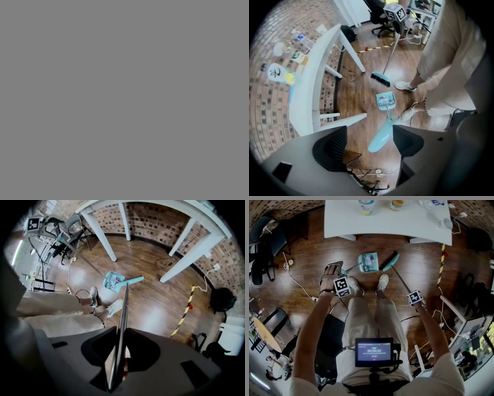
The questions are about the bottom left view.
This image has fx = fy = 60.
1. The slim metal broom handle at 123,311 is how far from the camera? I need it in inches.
Around 5.7 inches.
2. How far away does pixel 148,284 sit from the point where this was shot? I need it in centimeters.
That's 66.0 centimeters.
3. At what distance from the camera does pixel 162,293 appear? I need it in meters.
Maybe 0.616 meters.
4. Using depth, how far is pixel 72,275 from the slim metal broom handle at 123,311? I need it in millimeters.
Close to 1459 millimeters.
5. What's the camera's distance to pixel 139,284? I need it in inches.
Somewhere near 26.8 inches.
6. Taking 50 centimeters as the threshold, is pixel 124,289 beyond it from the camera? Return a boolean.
true
